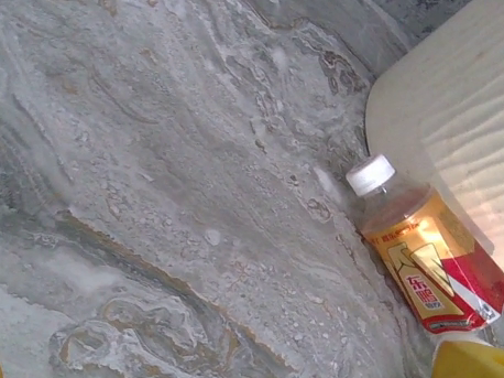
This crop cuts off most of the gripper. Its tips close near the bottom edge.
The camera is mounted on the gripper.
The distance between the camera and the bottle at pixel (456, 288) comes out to 11 in.
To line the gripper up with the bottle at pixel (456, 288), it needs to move 6 in right.
